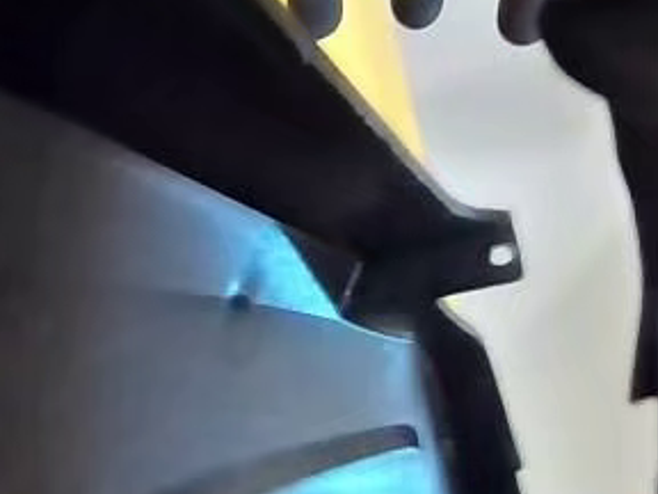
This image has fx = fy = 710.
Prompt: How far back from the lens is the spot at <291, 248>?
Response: about 18.7cm

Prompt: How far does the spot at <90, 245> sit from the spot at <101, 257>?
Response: about 0.3cm

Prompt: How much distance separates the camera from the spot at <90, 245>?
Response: about 13.9cm

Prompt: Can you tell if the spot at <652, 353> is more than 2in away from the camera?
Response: yep

